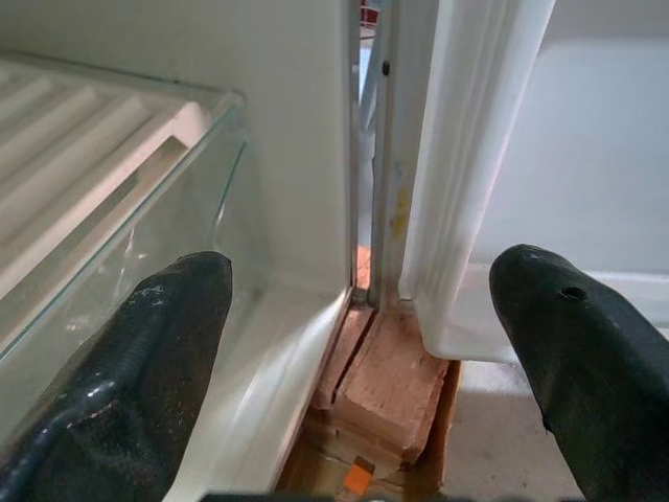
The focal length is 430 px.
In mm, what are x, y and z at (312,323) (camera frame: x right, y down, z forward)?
(-26, 77, 440)

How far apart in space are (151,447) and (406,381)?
432 millimetres

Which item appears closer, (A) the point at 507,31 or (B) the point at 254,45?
(A) the point at 507,31

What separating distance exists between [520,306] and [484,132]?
0.17m

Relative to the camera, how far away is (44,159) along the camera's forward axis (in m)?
0.20

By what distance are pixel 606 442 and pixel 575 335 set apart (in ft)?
0.06

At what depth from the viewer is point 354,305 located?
50.2cm

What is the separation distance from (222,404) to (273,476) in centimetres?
7.7

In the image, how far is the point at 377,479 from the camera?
55.5 cm

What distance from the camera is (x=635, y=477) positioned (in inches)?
2.40

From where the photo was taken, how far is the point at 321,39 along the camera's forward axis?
0.865ft

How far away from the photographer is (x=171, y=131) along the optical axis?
0.783 feet

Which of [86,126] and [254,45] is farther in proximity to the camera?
[254,45]

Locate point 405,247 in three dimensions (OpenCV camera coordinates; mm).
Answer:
(62, -2, 387)

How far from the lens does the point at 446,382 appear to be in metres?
0.57

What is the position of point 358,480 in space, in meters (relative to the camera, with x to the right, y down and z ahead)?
(0.028, 0.305, 0.556)

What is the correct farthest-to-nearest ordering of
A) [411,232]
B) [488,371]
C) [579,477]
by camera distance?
[488,371] → [411,232] → [579,477]

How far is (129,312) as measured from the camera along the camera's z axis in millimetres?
67

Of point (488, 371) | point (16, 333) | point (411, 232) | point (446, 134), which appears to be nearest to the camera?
point (16, 333)

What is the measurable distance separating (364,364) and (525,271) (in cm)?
40.4

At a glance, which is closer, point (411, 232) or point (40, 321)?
point (40, 321)

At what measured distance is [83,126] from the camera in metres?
0.22
